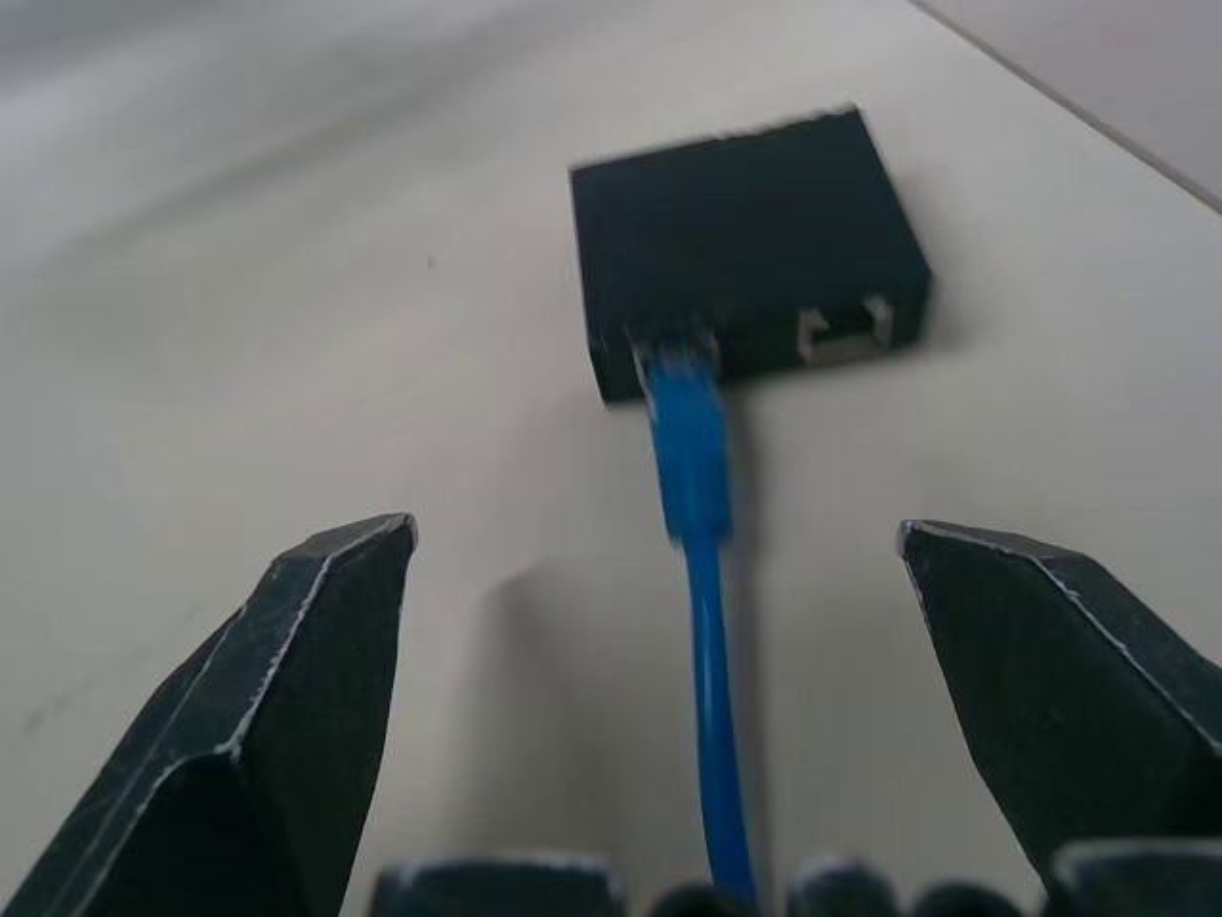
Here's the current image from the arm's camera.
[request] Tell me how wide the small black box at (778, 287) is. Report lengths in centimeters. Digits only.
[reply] 5.4
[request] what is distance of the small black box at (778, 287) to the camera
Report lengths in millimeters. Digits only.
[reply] 120
